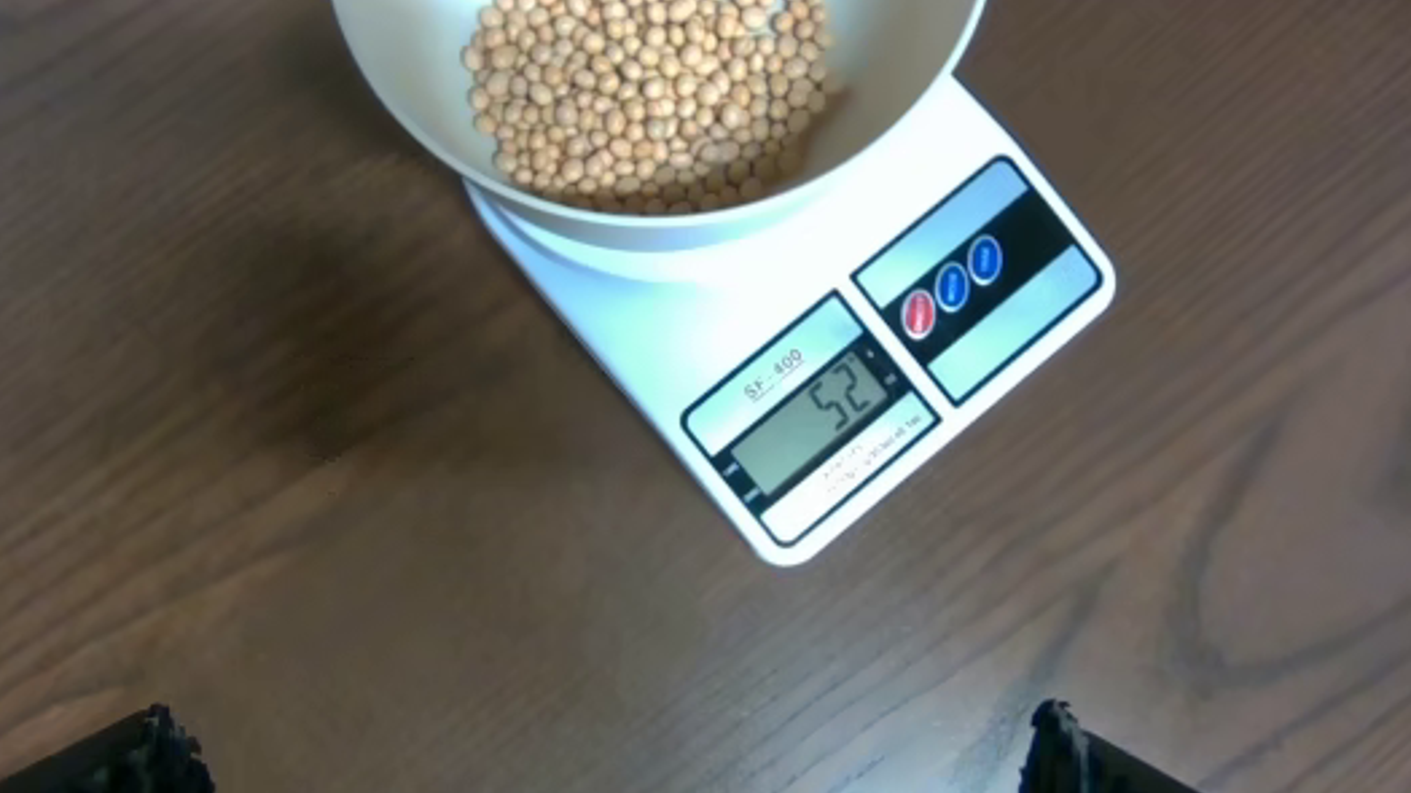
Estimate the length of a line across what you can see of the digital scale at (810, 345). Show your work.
Physical size ≈ 15.5 cm
Opposite edges: (622, 386), (971, 95)
Size in pixels = √((971 - 622)² + (386 - 95)²) = 454 px
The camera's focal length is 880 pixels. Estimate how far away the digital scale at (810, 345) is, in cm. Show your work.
Distance = focal length · physical size / size in pixels = 880 · 15.5 / 454 = 30.0 cm
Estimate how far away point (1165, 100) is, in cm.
31.7
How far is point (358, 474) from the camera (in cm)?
30.5
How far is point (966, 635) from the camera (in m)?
0.29
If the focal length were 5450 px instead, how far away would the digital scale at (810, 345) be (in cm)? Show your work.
Distance = focal length · physical size / size in pixels = 5450 · 15.5 / 454 = 186.1 cm
